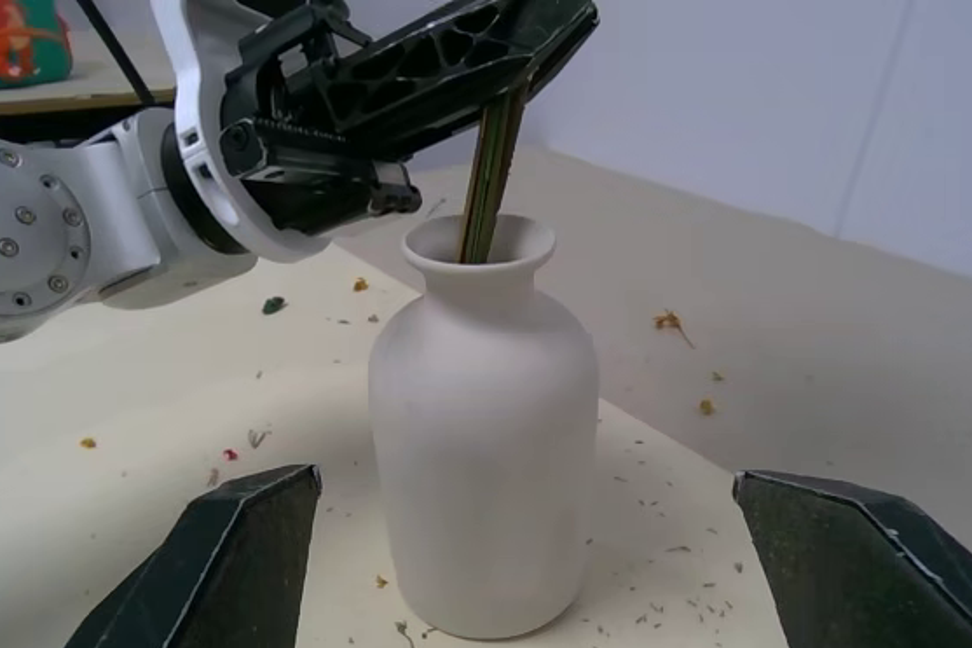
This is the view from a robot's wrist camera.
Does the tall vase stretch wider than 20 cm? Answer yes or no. No.
